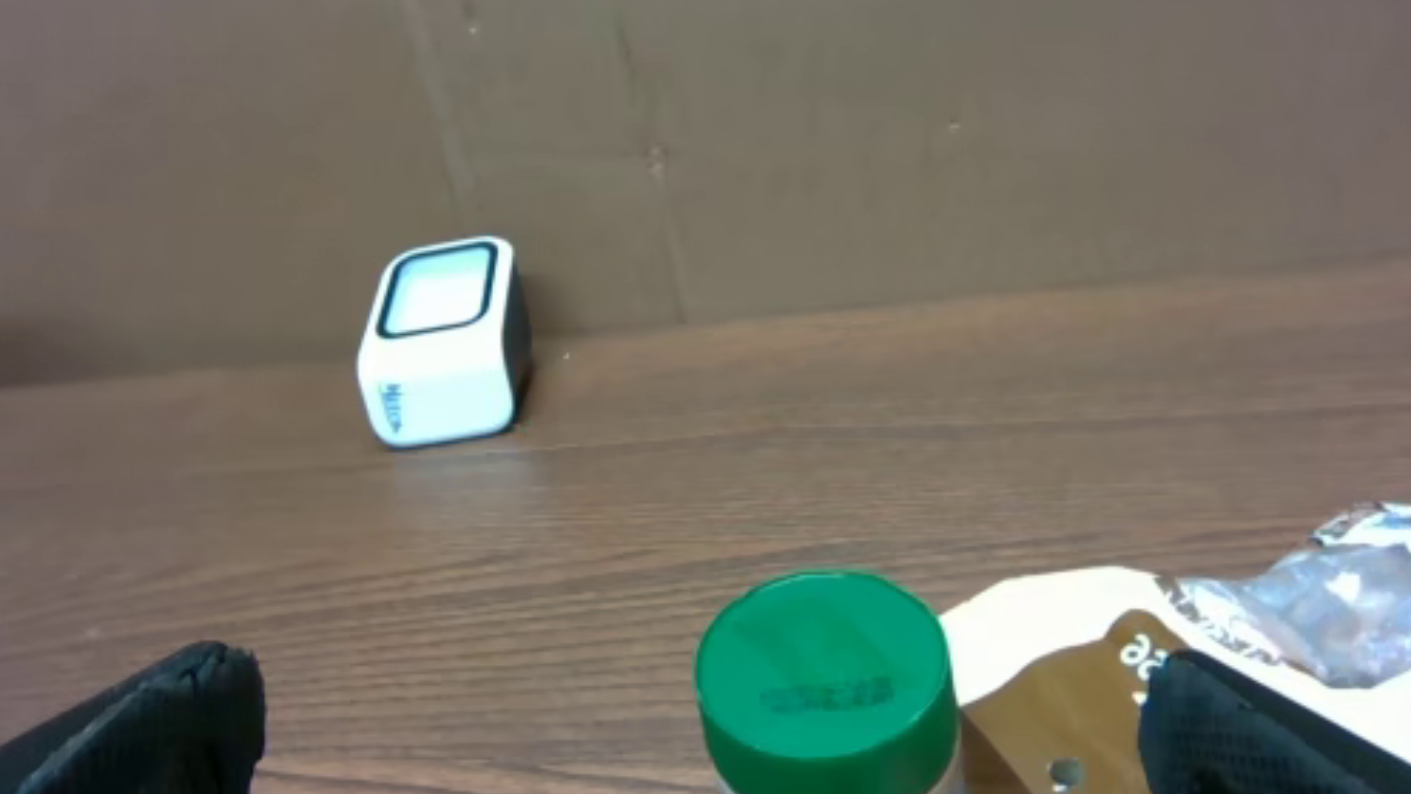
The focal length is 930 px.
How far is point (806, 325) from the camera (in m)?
0.615
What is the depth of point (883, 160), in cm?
57.9
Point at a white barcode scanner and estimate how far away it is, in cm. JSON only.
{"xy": [445, 345], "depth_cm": 54.0}
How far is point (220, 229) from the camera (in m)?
0.706
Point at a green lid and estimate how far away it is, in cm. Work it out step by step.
Pixel: (832, 718)
Endpoints: (705, 720), (949, 679)
Apparent span = √((949 - 705)² + (720 - 679)²) = 247 px
Real span ≈ 5.9 cm
Depth = focal length × real span / apparent span = 930 × 5.9 / 247 = 22.2 cm
